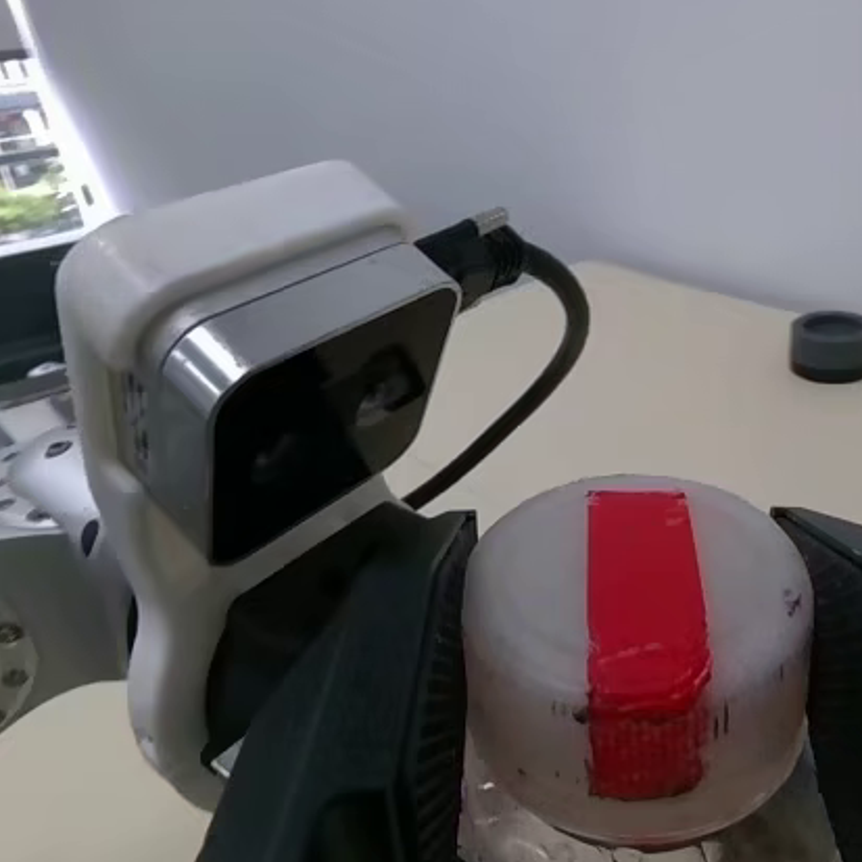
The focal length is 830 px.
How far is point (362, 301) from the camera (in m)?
0.113
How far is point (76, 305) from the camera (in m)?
0.106
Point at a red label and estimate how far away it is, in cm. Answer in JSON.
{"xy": [650, 666], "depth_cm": 7.5}
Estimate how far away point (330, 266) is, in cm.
11.5
